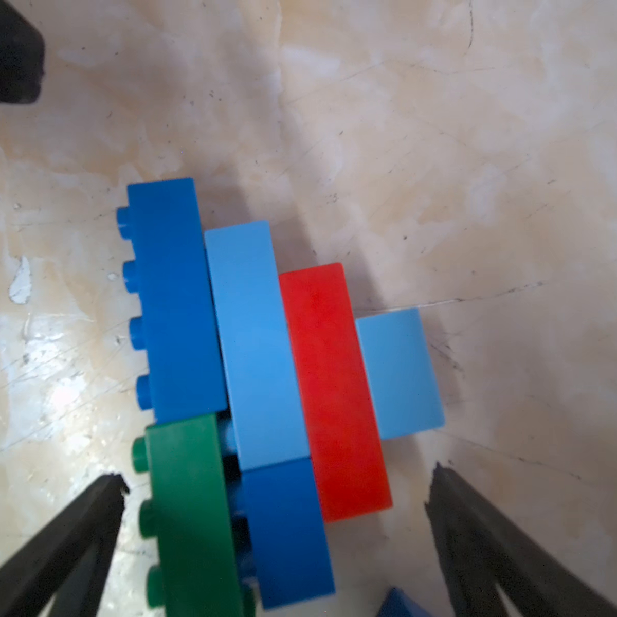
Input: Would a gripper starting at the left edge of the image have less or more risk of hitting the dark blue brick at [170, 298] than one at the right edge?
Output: More.
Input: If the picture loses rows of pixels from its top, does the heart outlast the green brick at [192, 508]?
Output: No.
